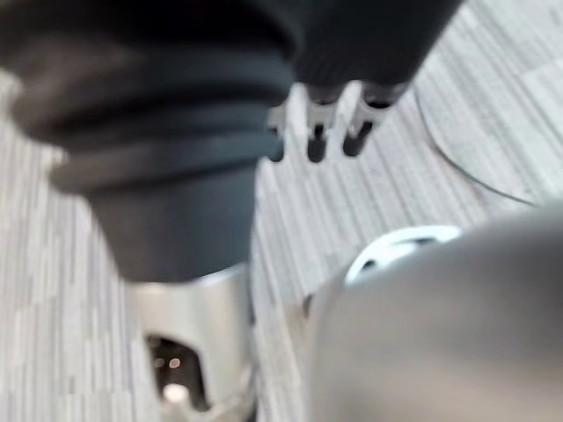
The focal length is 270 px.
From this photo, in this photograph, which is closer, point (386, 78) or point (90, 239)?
point (386, 78)

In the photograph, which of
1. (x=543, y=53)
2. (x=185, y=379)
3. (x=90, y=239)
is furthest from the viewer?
(x=90, y=239)

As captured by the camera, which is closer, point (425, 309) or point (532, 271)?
point (532, 271)

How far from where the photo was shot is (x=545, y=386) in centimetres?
10.0

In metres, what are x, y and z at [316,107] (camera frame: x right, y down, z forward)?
(0.020, -0.055, 0.128)

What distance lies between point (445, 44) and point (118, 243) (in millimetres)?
860

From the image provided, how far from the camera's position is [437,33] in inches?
2.75

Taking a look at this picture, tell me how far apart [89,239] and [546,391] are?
111.0 cm

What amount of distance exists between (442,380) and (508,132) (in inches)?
24.07

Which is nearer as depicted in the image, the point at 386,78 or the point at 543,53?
the point at 386,78

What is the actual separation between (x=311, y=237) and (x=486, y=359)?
55.3 cm

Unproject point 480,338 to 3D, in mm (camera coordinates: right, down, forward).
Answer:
(97, 55, 124)

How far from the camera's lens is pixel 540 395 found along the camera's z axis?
0.335ft

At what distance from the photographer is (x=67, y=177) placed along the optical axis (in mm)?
45

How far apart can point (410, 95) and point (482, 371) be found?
27.27 inches

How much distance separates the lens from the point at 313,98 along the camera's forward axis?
0.338 feet

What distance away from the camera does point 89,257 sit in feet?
2.93

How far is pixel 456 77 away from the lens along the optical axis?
0.61 m

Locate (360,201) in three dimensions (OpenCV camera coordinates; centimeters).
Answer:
(20.8, -4.6, 64.1)

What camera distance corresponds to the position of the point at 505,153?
1.726ft

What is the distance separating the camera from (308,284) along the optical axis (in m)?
0.65

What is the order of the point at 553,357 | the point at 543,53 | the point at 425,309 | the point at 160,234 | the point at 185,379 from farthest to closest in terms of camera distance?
1. the point at 543,53
2. the point at 425,309
3. the point at 553,357
4. the point at 185,379
5. the point at 160,234

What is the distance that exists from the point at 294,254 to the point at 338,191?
19.7 cm
